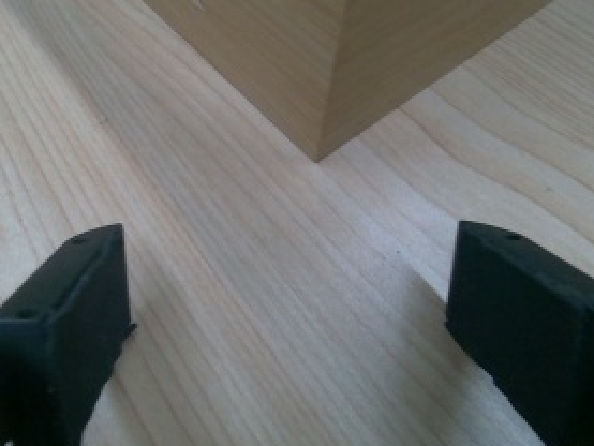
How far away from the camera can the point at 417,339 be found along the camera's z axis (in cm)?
10.5

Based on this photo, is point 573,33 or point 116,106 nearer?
point 116,106

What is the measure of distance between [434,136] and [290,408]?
3.19 inches

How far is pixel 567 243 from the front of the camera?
0.119 meters

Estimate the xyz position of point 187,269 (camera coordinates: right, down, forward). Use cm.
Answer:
(-2.6, 1.1, 10.7)

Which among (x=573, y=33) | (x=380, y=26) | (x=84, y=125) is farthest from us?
(x=573, y=33)

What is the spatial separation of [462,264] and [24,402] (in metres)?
0.074

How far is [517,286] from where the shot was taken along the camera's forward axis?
0.074 m

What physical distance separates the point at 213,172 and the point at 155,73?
1.57 inches

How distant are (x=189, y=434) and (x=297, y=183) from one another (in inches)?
2.51

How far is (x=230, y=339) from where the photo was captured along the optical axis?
101 mm

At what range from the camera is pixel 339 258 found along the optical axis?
112 millimetres

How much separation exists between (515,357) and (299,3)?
0.241ft

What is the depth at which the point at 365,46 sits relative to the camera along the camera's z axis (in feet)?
0.321

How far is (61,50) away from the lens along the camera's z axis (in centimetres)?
13.7

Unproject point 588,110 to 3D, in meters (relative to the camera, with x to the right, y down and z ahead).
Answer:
(0.082, -0.032, 0.140)

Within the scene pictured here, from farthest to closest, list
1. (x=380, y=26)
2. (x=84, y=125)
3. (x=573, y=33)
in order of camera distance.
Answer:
(x=573, y=33), (x=84, y=125), (x=380, y=26)

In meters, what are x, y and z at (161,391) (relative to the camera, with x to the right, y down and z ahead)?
(-0.028, 0.035, 0.095)

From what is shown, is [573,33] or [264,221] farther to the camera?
[573,33]

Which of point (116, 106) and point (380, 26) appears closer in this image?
point (380, 26)

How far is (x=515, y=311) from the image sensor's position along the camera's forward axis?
2.95 inches

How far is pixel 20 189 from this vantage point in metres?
0.113

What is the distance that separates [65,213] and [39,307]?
0.060m
